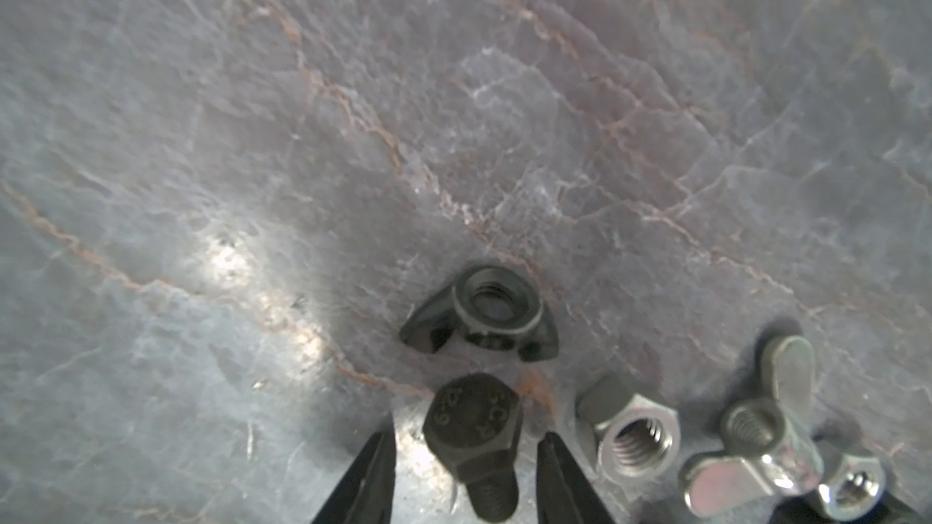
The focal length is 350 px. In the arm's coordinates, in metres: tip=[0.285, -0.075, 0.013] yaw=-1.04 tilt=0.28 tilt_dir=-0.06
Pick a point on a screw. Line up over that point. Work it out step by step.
Screw: at (476, 448)
Spot straight below the gripper: (460, 454)
Error right in the image ≈ 0.001 m
Error up in the image ≈ 0.013 m
Image right, in the arm's axes = (cos(yaw), sin(yaw)) = (cos(-1.04), sin(-1.04)) = (0.506, -0.862)
Image up, in the arm's axes = (-sin(yaw), cos(yaw)) = (0.862, 0.506)
Move = error right * image right + error up * image up = 0.001 * (0.506, -0.862) + 0.013 * (0.862, 0.506) = (0.012, 0.006) m
New position = tip + move = (0.285, -0.075) + (0.012, 0.006) = (0.297, -0.069) m
Distance to move = sqrt(0.012^2 + 0.006^2) = 0.013 m
Lined up to begin with (within 0.02 m)? 0.013 < 0.02, so yes
